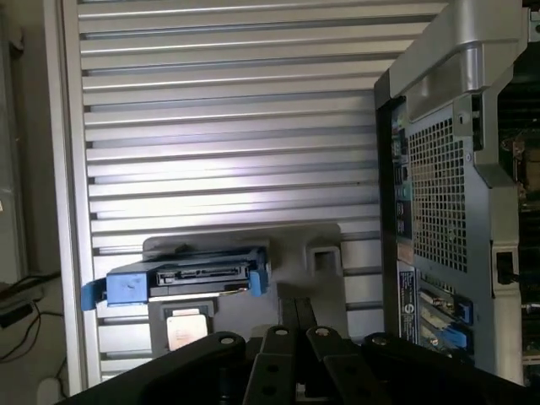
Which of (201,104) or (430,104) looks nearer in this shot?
(430,104)

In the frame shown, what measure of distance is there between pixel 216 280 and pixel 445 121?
0.199m

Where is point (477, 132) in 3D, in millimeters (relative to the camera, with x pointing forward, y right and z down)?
(214, 136, -48)

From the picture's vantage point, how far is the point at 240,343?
10.0 centimetres

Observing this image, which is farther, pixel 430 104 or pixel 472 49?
pixel 430 104

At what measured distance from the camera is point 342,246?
1.217 ft

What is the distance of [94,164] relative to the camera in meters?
0.369

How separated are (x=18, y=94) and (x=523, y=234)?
59.26 inches

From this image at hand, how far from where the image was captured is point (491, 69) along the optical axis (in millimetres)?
202

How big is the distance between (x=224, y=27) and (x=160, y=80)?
0.300ft

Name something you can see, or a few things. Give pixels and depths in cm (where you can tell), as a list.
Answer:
- tray (325,240)
- case (439,169): 25.7 cm
- chip (186,331): 35.1 cm
- disk (198,276): 21.8 cm

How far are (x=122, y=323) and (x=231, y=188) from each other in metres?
0.195

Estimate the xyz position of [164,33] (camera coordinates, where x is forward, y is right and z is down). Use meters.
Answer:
(0.366, -0.117, -0.193)

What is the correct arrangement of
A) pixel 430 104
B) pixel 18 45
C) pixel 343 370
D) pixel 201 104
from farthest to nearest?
1. pixel 18 45
2. pixel 201 104
3. pixel 430 104
4. pixel 343 370

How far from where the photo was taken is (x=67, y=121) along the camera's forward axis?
0.373 m

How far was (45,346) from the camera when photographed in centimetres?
121.8

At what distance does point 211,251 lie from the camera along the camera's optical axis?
13.38 inches

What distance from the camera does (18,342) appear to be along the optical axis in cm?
122.1
